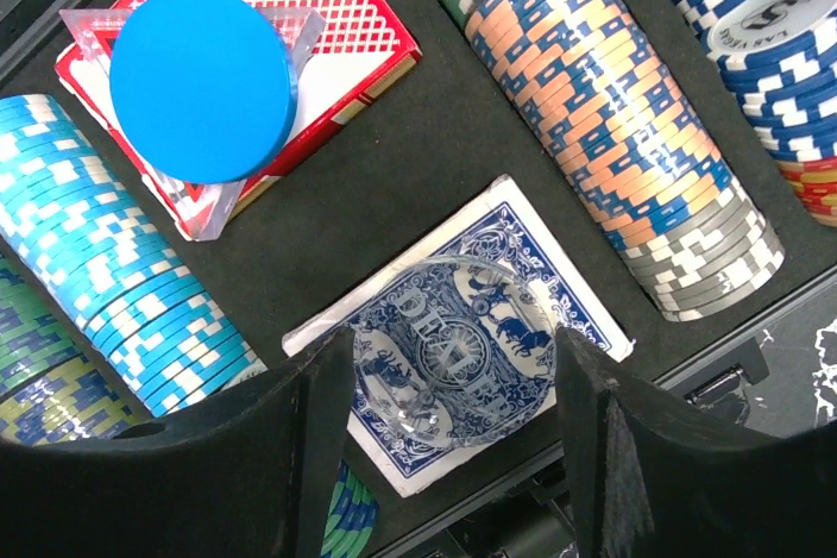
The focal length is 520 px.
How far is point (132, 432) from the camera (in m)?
0.075
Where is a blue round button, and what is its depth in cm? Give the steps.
Pixel: (201, 69)
Edges: (111, 85), (296, 85)
Apparent span = 296 - 111 = 185 px
Physical span ~ 5.0 cm
Depth = focal length * physical span / apparent span = 520 * 5.0 / 185 = 14.1 cm
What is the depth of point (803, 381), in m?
0.210
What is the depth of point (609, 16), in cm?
13.1
